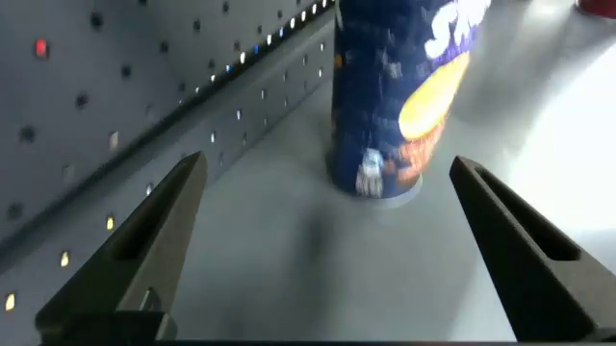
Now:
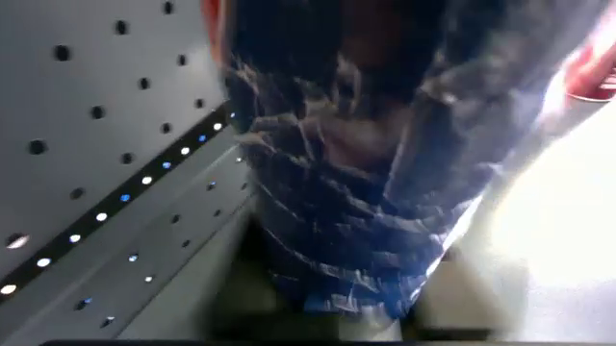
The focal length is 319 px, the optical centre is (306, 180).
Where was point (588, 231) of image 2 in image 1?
[595, 114]
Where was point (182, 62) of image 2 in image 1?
out of view
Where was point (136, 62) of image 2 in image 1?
out of view
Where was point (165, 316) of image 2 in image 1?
[281, 149]
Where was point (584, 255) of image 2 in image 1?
[588, 129]
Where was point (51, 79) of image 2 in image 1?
out of view
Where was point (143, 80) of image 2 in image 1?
out of view
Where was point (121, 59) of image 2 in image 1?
out of view
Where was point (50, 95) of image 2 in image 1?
out of view
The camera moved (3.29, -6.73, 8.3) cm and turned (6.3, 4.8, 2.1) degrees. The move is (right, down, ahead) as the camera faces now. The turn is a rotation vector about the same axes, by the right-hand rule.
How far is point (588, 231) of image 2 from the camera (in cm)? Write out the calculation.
Same point in image 1: (595, 114)
Lens distortion: small
With the camera's turn undone = (595, 114) rotated by (-6.3, -4.8, -2.1) degrees = (544, 144)
Parallax in y = 144 - 231 = -87 px
Pixels from centre = 144 - 180 = -36 px
Depth = (focal length * move down - pixels from centre * move ahead) / parallax = (319 * (-6.73) - (-36) * 8.3) / (-87) = (-2146.87 - (-298.8)) / (-87) = -1848.07 / (-87) = 21.2 cm
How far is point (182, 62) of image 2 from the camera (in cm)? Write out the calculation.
Same point in image 1: out of view, so can't triangulate
Depth: about 15.0 cm
